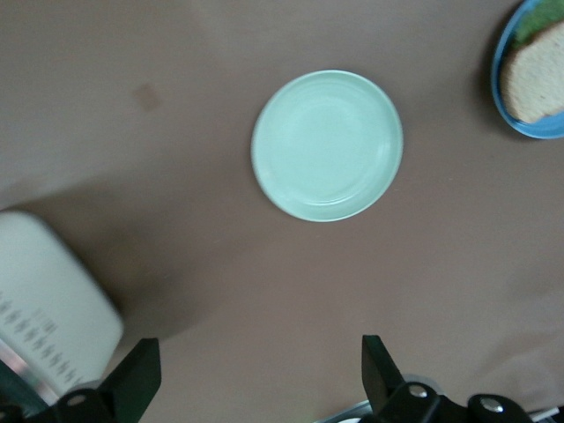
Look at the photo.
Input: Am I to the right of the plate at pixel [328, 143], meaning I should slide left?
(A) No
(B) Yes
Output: (A) No
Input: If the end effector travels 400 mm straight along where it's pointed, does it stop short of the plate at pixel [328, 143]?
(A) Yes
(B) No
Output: (B) No
